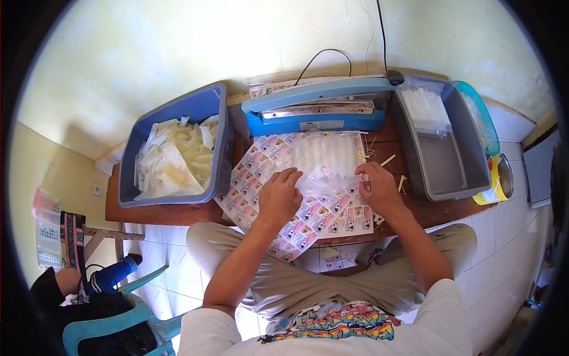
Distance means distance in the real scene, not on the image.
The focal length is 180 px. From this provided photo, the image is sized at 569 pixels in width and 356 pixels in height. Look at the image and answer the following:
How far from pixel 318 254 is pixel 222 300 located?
0.500 metres

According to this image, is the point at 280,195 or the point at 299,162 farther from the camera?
the point at 299,162

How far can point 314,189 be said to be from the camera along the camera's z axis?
0.479 meters

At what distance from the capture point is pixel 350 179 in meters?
0.466

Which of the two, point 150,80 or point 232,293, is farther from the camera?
point 150,80

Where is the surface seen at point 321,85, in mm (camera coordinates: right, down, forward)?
(80, -230, 372)

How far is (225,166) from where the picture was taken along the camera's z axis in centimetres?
53.4

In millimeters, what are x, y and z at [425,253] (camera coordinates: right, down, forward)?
(299, 149, 288)

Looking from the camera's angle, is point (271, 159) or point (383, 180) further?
point (271, 159)

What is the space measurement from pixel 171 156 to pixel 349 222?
0.566 metres

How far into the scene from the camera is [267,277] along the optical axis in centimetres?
41.7

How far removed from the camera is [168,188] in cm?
45.3

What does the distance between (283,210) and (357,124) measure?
0.315 metres

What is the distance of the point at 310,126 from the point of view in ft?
1.602

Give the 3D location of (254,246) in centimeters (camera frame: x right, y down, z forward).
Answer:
(-6.6, 12.5, 35.3)

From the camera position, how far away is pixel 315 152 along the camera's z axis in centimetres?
48.1

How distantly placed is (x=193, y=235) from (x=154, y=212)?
325mm

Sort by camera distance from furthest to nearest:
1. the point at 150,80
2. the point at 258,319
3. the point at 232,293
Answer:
the point at 258,319
the point at 150,80
the point at 232,293

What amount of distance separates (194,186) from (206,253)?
0.194 metres

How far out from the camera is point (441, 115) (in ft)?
1.241

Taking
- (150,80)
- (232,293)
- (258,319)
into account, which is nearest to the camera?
(232,293)

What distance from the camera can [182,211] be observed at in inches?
21.17

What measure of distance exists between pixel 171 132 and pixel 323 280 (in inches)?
27.63
